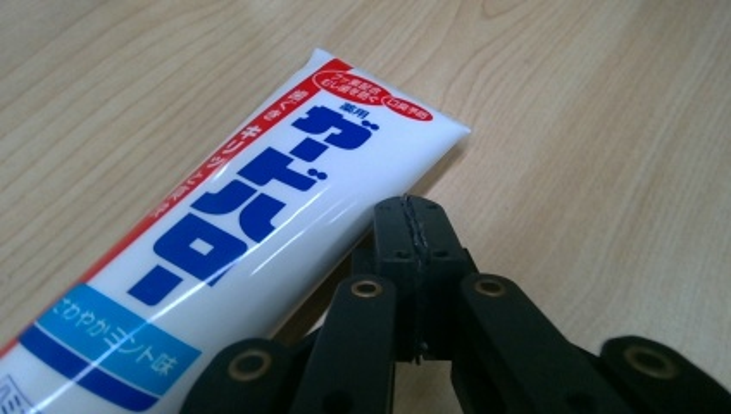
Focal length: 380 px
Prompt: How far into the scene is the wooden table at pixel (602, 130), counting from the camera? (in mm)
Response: 130 mm.

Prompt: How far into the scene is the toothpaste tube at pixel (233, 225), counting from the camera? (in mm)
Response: 96 mm.

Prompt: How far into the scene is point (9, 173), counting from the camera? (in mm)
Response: 124 mm.

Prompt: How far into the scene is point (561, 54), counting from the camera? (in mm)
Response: 143 mm.

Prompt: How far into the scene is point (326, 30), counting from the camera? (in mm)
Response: 147 mm.

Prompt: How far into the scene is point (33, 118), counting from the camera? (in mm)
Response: 131 mm.

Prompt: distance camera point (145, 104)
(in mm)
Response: 134 mm.

